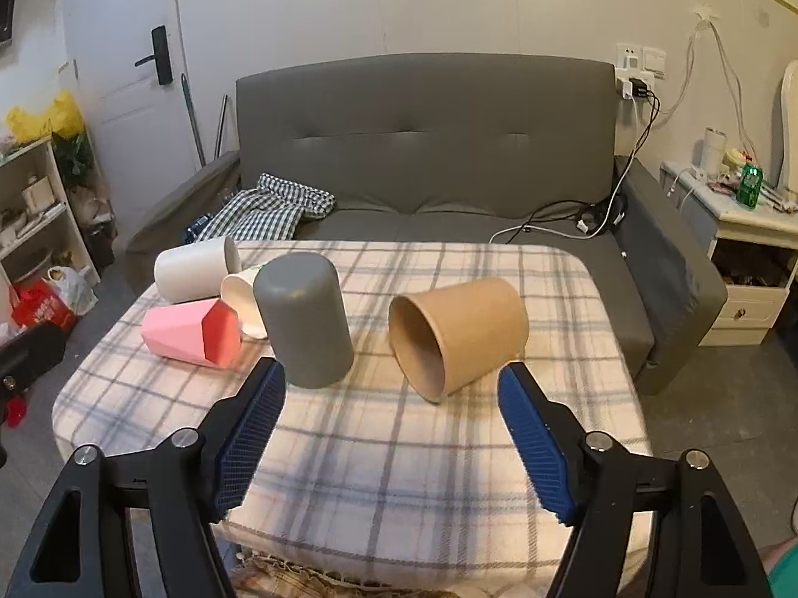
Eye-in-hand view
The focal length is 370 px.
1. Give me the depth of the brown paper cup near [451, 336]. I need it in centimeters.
Roughly 25 centimeters.
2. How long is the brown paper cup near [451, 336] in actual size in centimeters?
Roughly 12 centimeters.
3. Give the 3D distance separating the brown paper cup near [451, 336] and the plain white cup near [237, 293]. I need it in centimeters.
Roughly 22 centimeters.
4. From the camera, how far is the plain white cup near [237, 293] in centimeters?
Roughly 35 centimeters.
